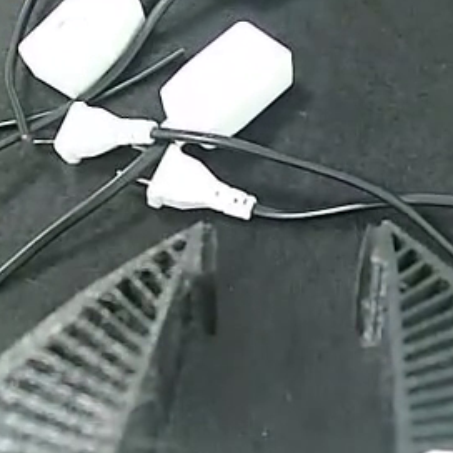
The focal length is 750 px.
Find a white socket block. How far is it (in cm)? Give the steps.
Pixel: (77, 42)
Edges: (59, 3), (116, 59)
Apparent span = √((116 − 59)² + (59 − 3)²) = 80 px
Physical span ≈ 3.3 cm
Distance from the camera = focal length × physical span / apparent span = 750 × 3.3 / 80 = 30.9 cm
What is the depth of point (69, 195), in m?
0.29
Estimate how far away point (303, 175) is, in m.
0.28
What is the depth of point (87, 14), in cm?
31.4
